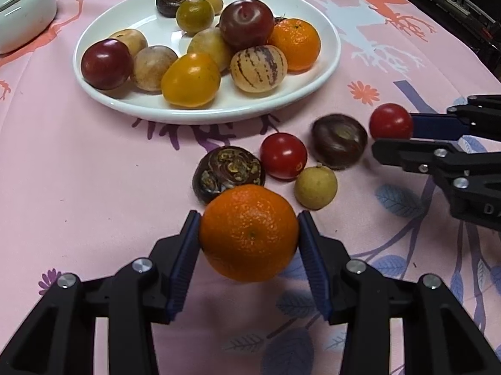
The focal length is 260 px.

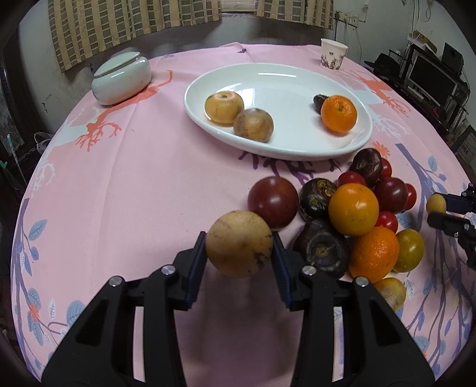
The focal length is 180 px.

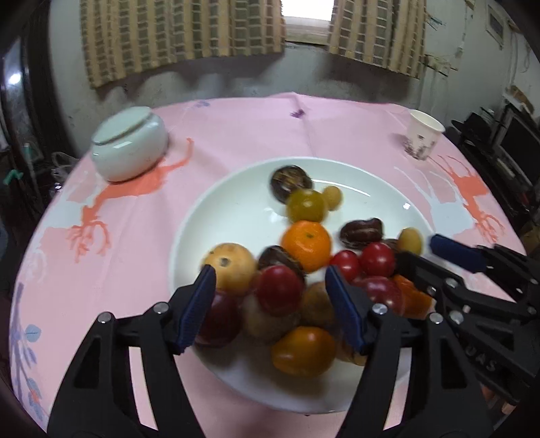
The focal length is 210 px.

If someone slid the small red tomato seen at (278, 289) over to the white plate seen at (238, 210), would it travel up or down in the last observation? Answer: Up
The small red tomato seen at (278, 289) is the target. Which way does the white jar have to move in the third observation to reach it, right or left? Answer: Right
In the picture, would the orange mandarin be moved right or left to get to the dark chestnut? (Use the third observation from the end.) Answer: Right
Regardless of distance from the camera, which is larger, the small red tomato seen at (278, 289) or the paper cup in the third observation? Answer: The paper cup
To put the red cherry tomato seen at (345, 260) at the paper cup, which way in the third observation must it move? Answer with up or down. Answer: Up
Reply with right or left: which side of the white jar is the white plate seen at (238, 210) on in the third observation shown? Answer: Right
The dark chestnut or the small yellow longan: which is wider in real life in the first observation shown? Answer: The dark chestnut
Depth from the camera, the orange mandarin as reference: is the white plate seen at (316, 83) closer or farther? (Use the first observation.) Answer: Farther
